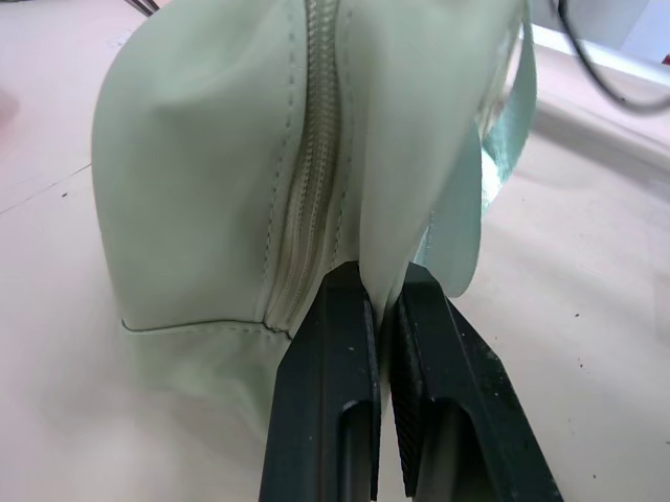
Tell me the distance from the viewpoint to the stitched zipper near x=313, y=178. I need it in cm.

9.3

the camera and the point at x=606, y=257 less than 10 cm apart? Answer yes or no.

No

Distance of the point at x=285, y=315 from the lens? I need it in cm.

11.7

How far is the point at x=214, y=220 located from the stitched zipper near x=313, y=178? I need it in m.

0.027

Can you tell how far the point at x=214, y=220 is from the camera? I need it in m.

0.100

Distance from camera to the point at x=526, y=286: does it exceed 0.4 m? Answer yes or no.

No

